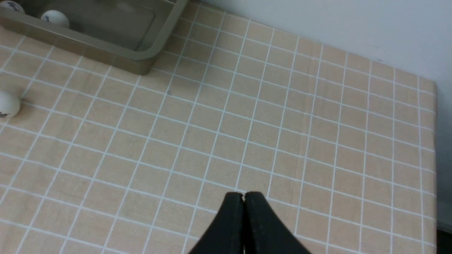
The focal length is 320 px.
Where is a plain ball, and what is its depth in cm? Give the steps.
Location: (10, 102)
Edges: (10, 92), (10, 117)
Size in the image = 117 − 92 = 25 px
Actual size ≈ 3.4 cm
Distance = focal length × actual size / size in the image = 320 × 3.4 / 25 = 43.5 cm
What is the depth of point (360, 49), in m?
0.598
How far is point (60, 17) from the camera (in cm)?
48.9
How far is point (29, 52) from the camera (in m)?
0.499
